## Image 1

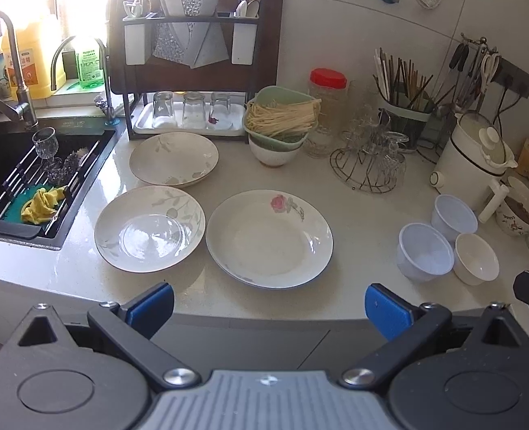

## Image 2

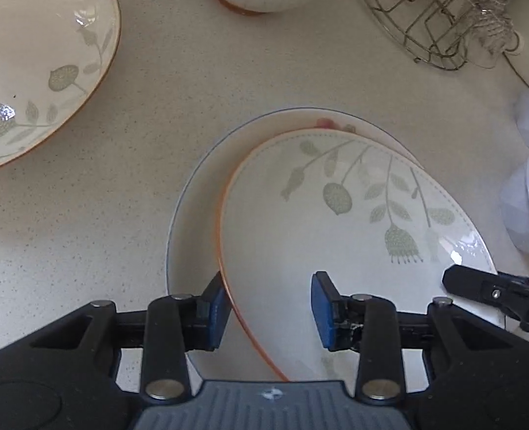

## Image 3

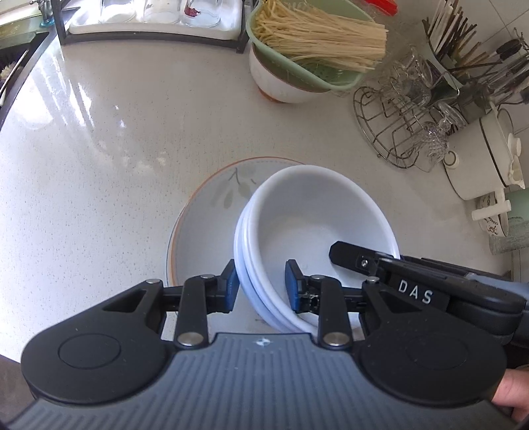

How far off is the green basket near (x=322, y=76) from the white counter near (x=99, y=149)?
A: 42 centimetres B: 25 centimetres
B
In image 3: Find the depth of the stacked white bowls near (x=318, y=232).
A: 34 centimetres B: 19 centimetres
B
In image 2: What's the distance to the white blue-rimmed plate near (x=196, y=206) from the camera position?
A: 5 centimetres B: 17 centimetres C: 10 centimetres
B
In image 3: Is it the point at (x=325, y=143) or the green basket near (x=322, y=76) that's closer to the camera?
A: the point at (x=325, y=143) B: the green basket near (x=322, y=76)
B
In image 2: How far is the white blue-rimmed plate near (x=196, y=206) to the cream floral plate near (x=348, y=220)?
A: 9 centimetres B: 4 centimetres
A
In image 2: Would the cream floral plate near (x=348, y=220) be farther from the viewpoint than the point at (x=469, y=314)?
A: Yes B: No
A
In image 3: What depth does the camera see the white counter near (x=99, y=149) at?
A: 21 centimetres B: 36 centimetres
A
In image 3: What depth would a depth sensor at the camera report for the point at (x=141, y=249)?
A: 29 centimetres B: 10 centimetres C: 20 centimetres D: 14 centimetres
C
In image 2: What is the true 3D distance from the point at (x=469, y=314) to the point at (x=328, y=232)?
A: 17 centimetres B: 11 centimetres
B
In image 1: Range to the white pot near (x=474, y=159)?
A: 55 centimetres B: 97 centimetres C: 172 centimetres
A
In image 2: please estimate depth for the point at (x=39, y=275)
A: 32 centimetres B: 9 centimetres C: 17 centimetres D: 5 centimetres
C
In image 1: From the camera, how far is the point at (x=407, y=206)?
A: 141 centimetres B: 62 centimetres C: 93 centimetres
B
